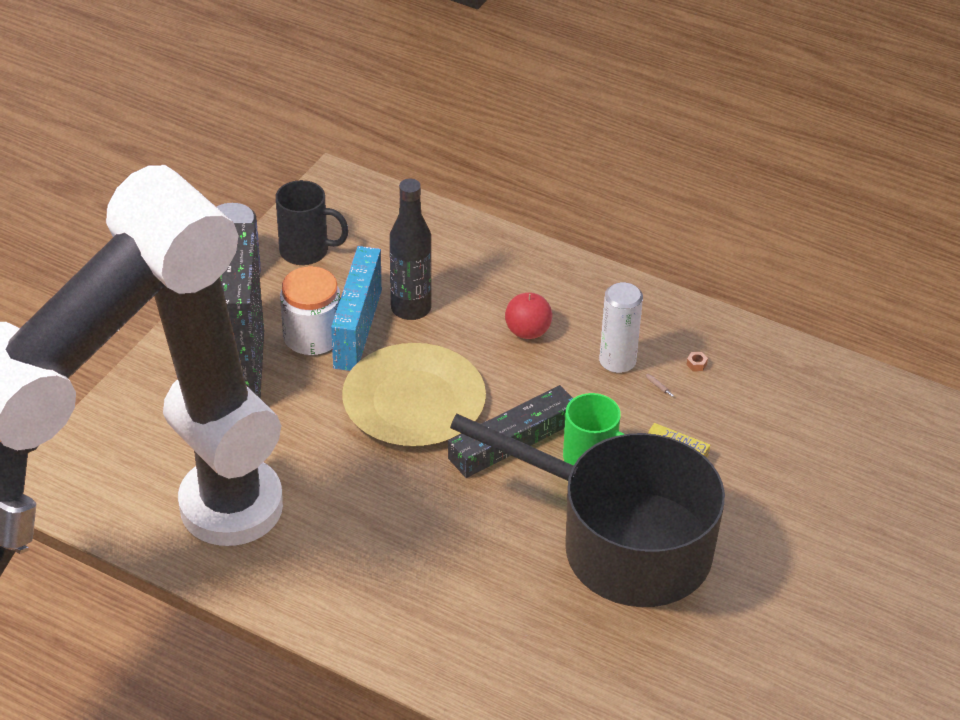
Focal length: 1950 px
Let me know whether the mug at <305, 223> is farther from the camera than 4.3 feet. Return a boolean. true
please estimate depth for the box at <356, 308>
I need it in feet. 9.0 feet
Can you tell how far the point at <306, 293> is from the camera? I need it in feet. 9.0 feet
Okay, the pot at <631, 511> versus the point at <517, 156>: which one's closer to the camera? the pot at <631, 511>
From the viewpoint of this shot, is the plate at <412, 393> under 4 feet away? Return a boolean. false
